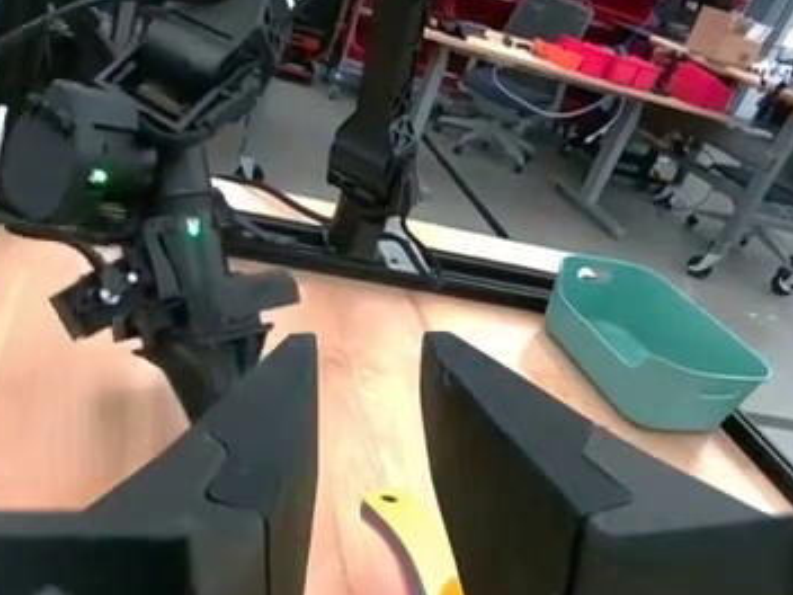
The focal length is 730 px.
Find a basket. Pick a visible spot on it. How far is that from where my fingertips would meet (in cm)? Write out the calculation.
Where the fingertips would meet: pixel (367, 359), depth ≈ 10.9 cm
Basket: pixel (676, 370), depth ≈ 62.5 cm
Forward = object depth − fingertip depth = 62.5 − 10.9 = 51.6 cm
Right of the fingertips ≈ 31.8 cm
Down from the fingertips ≈ 9.9 cm
Straight-line distance = √(forward² + right² + down²) = √(51.6² + 31.8² + 9.9²) = 61.4 cm
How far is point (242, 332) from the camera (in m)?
0.44
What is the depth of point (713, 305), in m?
3.21
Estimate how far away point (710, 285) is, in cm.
342.6
